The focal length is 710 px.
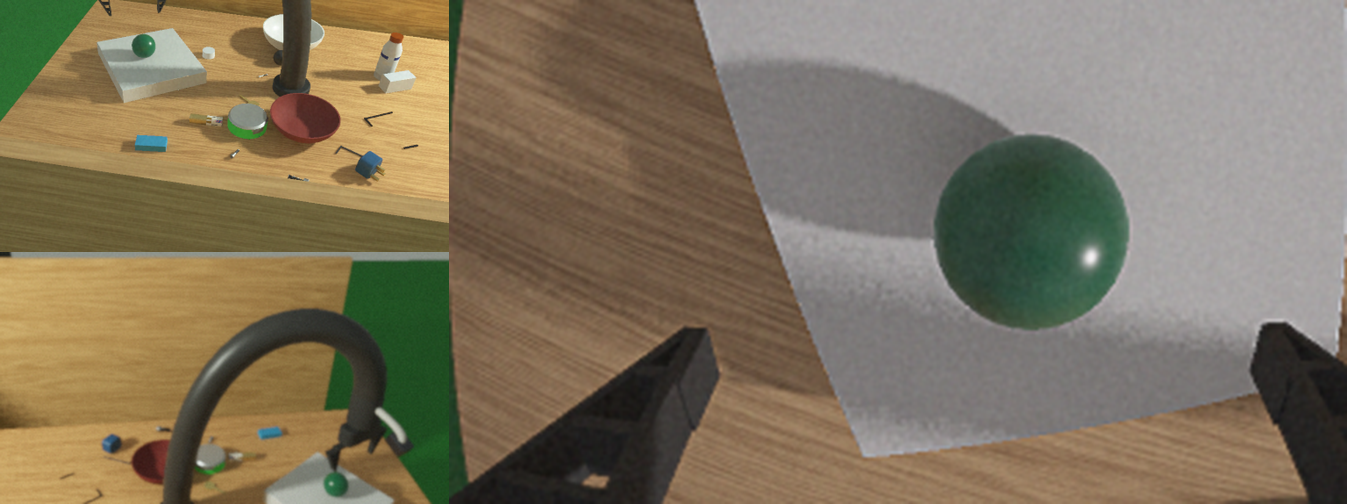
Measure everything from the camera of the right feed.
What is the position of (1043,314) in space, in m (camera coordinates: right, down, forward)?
(0.038, 0.017, 0.186)

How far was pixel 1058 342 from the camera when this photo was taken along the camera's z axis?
25.8 cm

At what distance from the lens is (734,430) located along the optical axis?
35.1 centimetres

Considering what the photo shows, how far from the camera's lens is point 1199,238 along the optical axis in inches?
9.06

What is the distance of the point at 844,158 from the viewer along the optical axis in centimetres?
22.9

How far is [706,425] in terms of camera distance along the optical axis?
35.2 centimetres

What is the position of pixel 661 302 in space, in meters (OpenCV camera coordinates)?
(-0.107, 0.024, 0.314)

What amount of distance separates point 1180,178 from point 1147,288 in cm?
4.4

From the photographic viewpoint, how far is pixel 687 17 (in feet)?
0.805

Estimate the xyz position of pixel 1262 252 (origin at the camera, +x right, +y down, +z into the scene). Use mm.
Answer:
(129, 3, 230)

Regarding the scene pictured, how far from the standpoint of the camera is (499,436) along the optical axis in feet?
1.273

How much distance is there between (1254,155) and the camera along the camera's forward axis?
0.212 metres

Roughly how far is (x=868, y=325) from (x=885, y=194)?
0.055 meters

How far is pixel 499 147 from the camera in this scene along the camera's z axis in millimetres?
283
